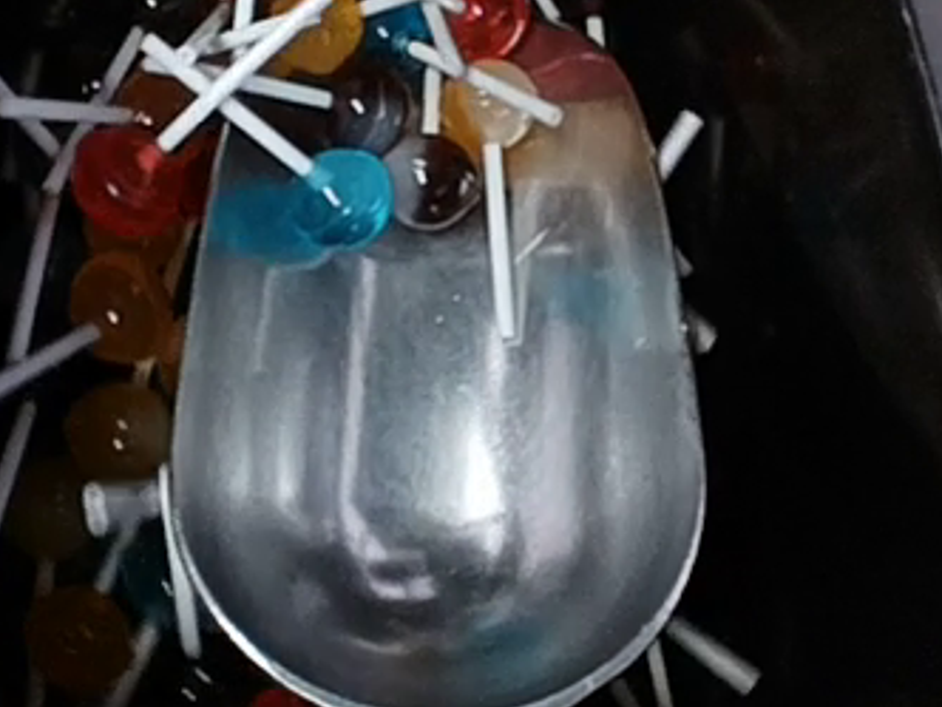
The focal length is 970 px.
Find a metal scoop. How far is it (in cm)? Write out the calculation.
Location: (441, 521)
Edges: (198, 575), (701, 475)
Size in pixels = √((701 − 198)² + (575 − 475)²) = 513 px
Actual size ≈ 5.5 cm
Depth = focal length × actual size ÷ size in pixels = 970 × 5.5 ÷ 513 = 10.4 cm
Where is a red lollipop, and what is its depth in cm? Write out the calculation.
Location: (497, 9)
Edges: (449, 19), (529, 19)
Size in pixels = 529 − 449 = 80 px
Actual size ≈ 1.2 cm
Depth = focal length × actual size ÷ size in pixels = 970 × 1.2 ÷ 80 = 14.6 cm
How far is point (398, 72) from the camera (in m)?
0.14
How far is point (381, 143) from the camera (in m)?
0.14
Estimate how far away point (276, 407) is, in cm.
11.1
